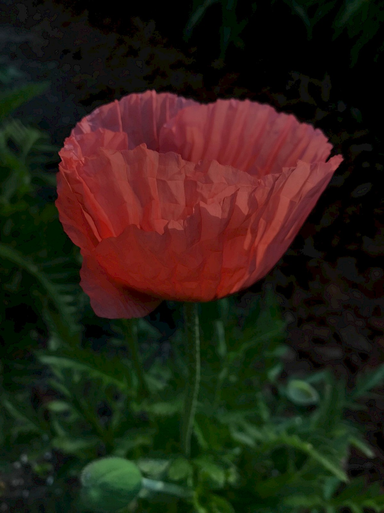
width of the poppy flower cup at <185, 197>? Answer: approx. 10.0 centimetres
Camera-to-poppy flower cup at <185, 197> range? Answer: approx. 25.9 centimetres
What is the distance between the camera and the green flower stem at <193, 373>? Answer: approx. 32.8 centimetres
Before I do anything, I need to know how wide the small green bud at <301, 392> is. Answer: approx. 1.7 centimetres
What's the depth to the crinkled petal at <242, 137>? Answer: approx. 30.5 centimetres
